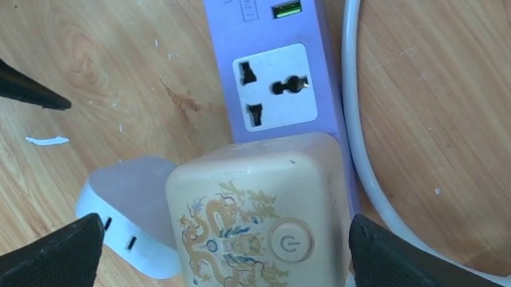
Follow the gripper's pointing line: does it get within 1 inch of the small white adapter at (123, 192)?
A. No
B. Yes
Answer: A
Follow the gripper's pointing line: does it get within 0.3 inches of the beige cube plug?
A. No
B. Yes
Answer: A
How far past the fingertips, in the pointing direction, is the small white adapter at (123, 192)?
A. 1.7 inches
B. 3.0 inches
C. 1.0 inches
D. 5.4 inches
Answer: C
